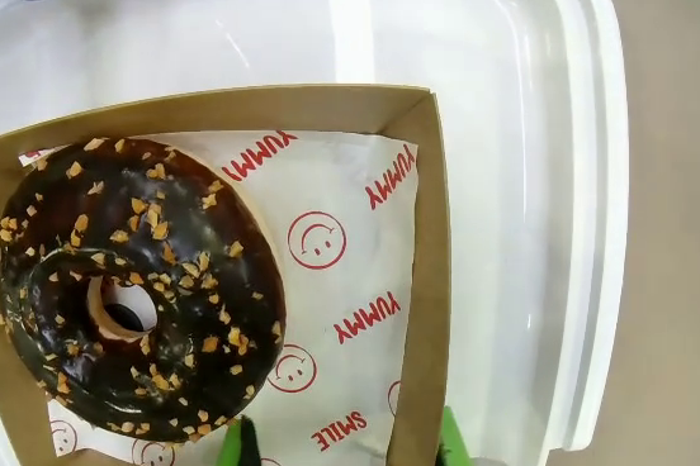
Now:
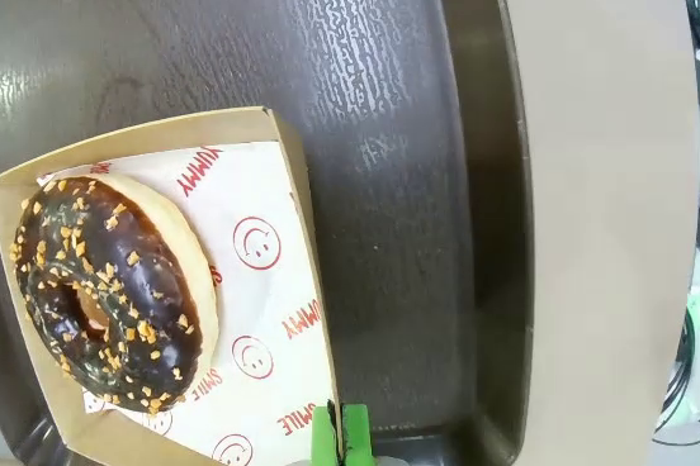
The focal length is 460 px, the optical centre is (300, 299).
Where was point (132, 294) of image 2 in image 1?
moved
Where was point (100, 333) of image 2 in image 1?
moved
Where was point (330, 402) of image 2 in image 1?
moved
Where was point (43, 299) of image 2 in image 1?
moved
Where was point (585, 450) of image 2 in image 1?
out of view
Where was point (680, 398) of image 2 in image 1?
out of view
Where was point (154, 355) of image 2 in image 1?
moved
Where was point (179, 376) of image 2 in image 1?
moved
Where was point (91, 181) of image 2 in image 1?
moved
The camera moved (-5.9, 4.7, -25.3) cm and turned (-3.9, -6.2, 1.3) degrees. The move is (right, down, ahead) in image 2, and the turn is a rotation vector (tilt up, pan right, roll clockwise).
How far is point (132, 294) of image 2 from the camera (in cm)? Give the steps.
In image 1: it moved, so can't triangulate
Depth by eye: about 12.7 cm
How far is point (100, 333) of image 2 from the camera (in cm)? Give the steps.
In image 1: it moved, so can't triangulate
Depth by eye: about 14.9 cm
